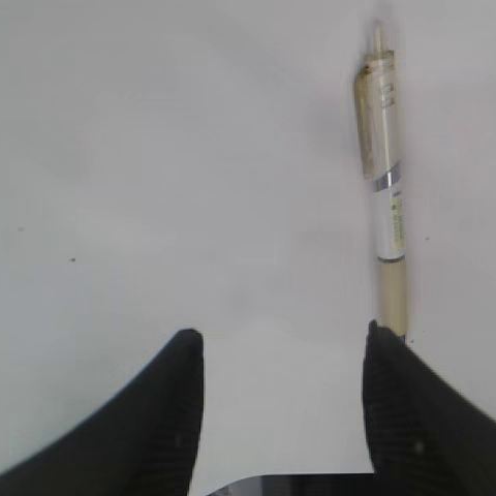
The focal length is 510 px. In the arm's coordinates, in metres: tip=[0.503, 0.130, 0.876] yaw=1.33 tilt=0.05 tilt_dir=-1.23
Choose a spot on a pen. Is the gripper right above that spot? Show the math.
Pen: at (375, 78)
Spot straight below the gripper: (292, 208)
Error right in the picture: about 0.030 m
Error up in the picture: about 0.056 m
Picture right, in the arm's axes = (cos(yaw), sin(yaw)) = (cos(1.33), sin(1.33)) = (0.238, 0.971)
Picture up, in the arm's axes = (-sin(yaw), cos(yaw)) = (-0.971, 0.238)
Move = error right * picture right + error up * picture up = 0.030 * (0.238, 0.971) + 0.056 * (-0.971, 0.238) = (-0.047, 0.042) m
Target = tip + move = (0.503, 0.130) + (-0.047, 0.042) = (0.456, 0.172) m
Distance to move = sqrt((-0.047)^2 + 0.042^2) = 0.063 m
Lined up (within 0.02 m)? 0.063 >= 0.02, so no
